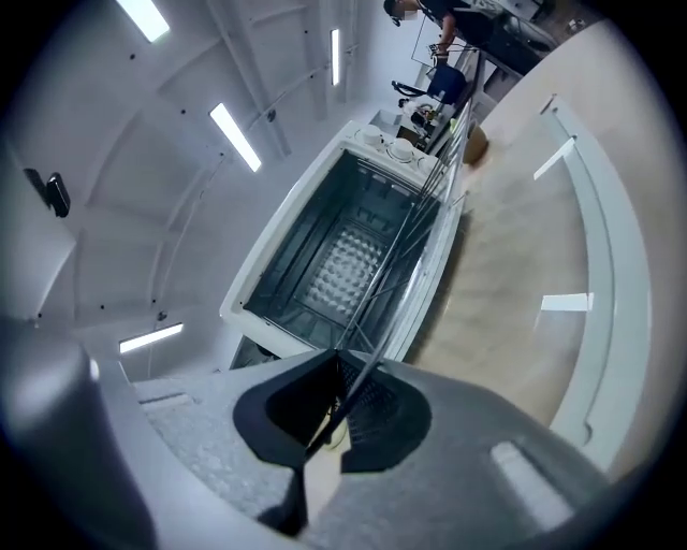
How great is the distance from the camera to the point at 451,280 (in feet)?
0.672

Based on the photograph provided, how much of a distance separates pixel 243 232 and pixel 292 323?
142.57 inches

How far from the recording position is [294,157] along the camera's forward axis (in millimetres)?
3333

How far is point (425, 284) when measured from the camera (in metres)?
0.216

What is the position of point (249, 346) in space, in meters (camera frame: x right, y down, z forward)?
(-2.630, 2.178, 4.102)

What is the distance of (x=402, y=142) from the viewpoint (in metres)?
0.227

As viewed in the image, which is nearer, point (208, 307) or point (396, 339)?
point (396, 339)

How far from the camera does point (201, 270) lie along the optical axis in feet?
9.474

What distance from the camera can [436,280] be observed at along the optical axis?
0.640ft

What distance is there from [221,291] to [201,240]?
3.856 feet

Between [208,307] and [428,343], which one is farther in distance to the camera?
[208,307]

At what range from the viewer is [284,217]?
0.724ft

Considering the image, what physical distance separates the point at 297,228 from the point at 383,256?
29.8 cm

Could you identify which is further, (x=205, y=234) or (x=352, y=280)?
(x=205, y=234)

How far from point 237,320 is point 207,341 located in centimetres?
444.5

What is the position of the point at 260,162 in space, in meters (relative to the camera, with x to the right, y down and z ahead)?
(-1.297, -1.770, 2.185)

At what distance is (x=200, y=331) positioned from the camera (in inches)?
118.15
